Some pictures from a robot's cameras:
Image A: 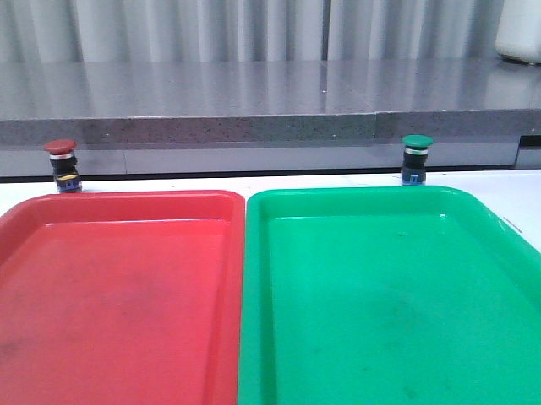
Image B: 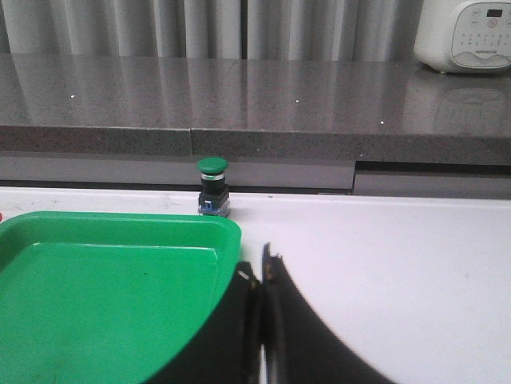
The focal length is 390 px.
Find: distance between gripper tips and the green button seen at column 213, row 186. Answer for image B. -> 354 millimetres
